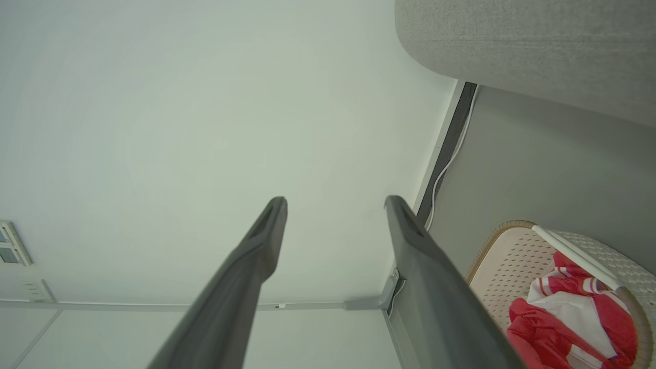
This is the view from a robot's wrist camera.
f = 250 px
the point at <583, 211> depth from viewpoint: 372 mm.
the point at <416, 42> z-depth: 331 mm.
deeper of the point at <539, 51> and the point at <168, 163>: The point at <168, 163>.
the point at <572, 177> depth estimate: 389 mm.
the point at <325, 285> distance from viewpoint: 870 mm.
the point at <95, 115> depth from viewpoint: 530 mm.
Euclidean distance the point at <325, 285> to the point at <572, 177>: 718 mm.
